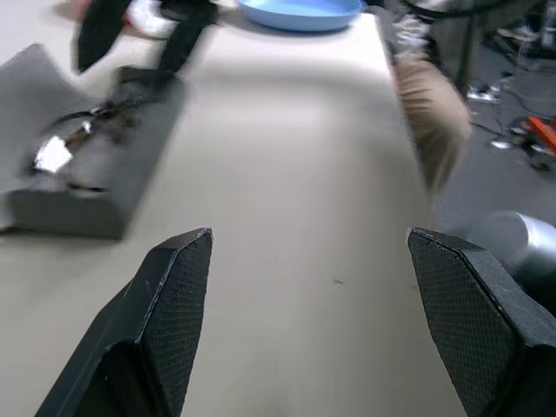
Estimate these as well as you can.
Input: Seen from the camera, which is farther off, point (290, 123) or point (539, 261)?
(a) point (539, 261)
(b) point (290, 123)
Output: (a) point (539, 261)
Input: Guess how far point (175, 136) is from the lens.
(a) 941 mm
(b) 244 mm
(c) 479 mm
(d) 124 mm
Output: (b) 244 mm
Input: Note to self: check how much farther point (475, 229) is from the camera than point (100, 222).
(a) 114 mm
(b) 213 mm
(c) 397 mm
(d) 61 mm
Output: (b) 213 mm
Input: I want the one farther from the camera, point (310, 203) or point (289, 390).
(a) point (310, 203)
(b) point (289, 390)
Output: (a) point (310, 203)
